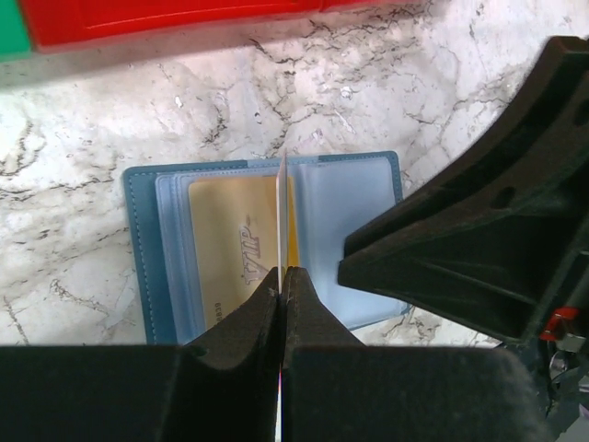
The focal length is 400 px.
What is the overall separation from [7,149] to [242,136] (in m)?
0.097

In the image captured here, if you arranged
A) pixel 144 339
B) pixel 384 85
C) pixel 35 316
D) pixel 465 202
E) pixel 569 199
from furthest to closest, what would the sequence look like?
pixel 384 85 > pixel 144 339 > pixel 35 316 > pixel 465 202 > pixel 569 199

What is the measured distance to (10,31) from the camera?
0.124 metres

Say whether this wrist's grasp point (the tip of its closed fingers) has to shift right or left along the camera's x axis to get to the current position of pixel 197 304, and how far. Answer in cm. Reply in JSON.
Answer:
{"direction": "left", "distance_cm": 4.1}

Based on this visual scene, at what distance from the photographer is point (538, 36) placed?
338mm

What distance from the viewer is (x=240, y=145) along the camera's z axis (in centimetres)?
20.2

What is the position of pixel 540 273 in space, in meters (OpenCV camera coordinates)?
(0.087, 0.019, 0.137)

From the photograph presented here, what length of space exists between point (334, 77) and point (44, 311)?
0.185m

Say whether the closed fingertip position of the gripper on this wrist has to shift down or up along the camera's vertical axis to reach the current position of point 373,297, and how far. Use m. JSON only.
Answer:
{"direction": "down", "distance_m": 0.026}

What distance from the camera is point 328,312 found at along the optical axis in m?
0.099

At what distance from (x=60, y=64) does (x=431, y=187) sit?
15.8 centimetres

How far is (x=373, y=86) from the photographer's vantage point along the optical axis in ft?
0.803

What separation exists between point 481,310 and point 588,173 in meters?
0.070

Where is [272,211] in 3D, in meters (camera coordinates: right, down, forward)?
(-0.011, -0.005, 0.201)

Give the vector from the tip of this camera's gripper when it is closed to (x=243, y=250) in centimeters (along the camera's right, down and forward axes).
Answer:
(-2.1, -0.7, 4.3)

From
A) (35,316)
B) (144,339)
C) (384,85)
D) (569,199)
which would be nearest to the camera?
(569,199)

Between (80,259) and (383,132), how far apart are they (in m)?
0.182

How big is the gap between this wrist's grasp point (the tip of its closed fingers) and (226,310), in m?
0.052

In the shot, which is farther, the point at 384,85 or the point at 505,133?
the point at 384,85

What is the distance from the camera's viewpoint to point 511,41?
317mm

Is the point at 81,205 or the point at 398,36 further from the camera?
the point at 398,36

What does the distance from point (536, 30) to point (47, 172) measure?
0.381m

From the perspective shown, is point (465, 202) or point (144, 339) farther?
point (144, 339)

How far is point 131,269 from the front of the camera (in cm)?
17.7

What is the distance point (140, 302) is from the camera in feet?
0.589

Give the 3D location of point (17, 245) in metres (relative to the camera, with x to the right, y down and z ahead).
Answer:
(-0.107, 0.010, 0.156)

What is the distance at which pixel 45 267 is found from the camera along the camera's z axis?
16.1cm
